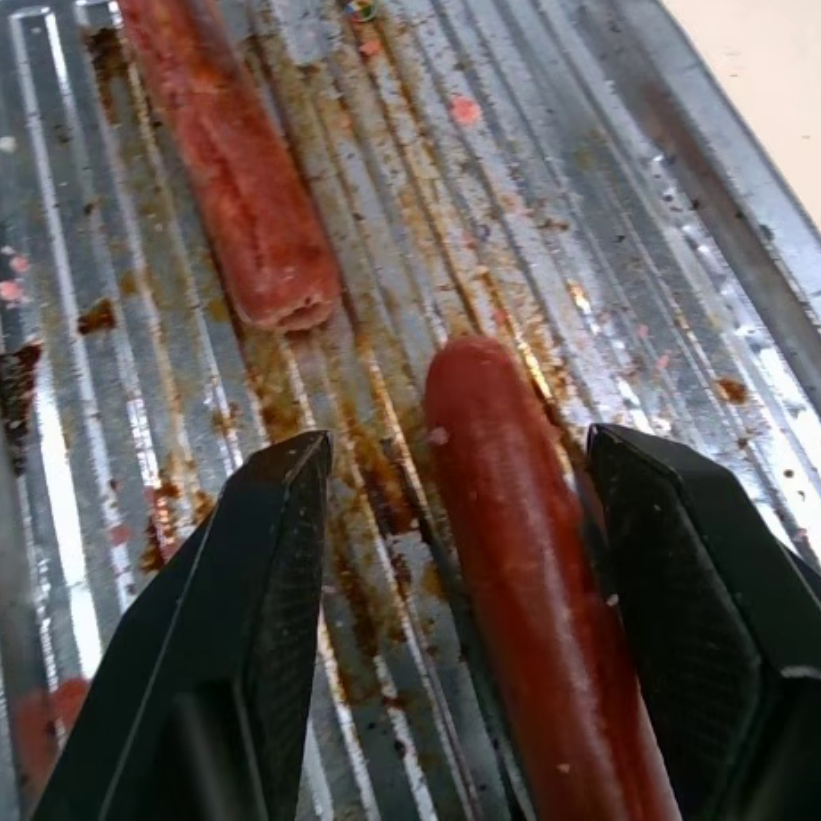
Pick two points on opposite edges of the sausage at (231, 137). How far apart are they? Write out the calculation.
Physical size ≈ 1.6 cm
Edges: (182, 157), (270, 122)
Apparent size = √((270 - 182)² + (157 - 122)²) = 95 px
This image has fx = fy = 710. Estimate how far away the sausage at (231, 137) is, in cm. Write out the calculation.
Depth = focal length · physical size / apparent size = 710 · 1.6 / 95 = 12.0 cm
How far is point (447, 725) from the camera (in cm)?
10.1
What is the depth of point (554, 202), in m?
0.133
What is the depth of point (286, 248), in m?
0.109
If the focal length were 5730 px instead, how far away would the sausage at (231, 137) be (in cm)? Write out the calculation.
Depth = focal length · physical size / apparent size = 5730 · 1.6 / 95 = 96.5 cm
